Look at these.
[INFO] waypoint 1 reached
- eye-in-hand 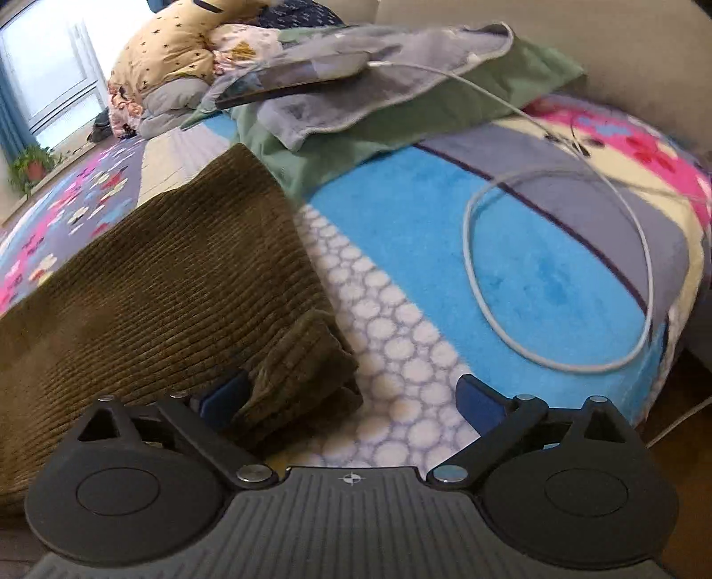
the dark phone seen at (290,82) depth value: 25.9 cm
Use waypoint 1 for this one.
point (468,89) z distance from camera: 28.5 cm
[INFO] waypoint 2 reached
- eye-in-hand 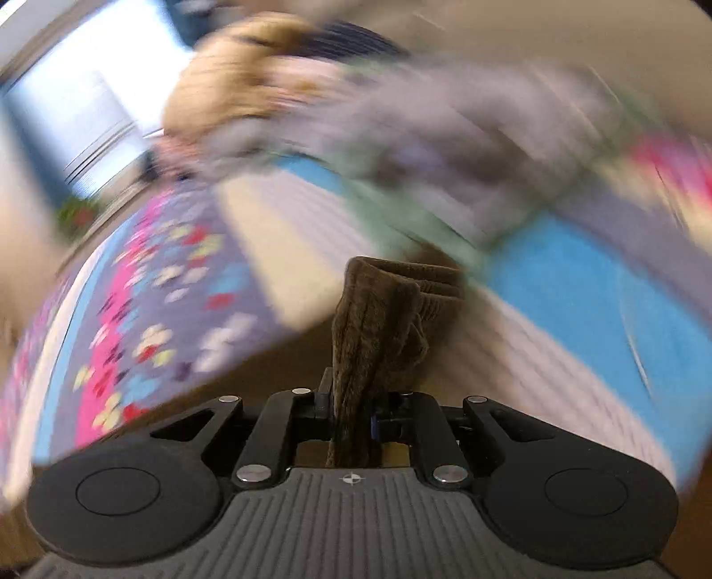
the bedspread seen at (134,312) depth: 55.6 cm
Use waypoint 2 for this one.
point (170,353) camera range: 40.8 cm
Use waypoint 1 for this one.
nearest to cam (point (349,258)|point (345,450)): point (345,450)
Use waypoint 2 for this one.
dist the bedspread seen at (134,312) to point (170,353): 23.6 cm
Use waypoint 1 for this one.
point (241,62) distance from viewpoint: 73.4 cm
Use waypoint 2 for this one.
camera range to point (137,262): 76.1 cm
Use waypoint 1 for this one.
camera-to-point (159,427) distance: 7.2 cm
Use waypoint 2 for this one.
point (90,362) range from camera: 49.2 cm
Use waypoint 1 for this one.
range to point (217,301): 17.9 cm
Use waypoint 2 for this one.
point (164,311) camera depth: 50.6 cm
